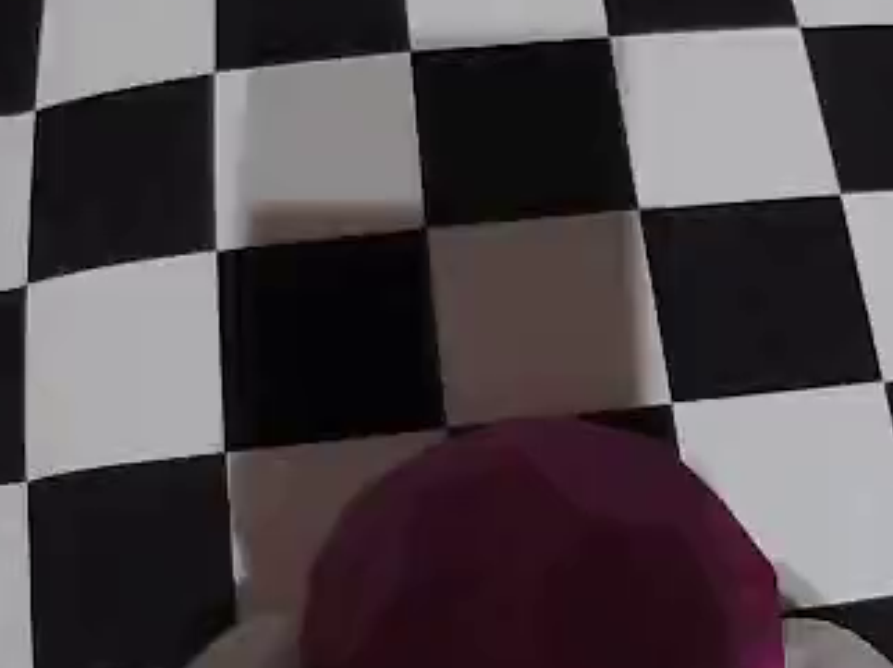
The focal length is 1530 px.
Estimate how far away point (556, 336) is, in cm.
14.1
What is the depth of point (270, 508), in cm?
13.4
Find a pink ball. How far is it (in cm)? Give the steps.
Pixel: (547, 644)
Edge pixels: (303, 658), (780, 658)
Size in pixels = 780 - 303 = 477 px
Physical size ~ 3.7 cm
Distance from the camera = focal length * physical size / size in pixels = 1530 * 3.7 / 477 = 11.9 cm
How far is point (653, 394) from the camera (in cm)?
14.0
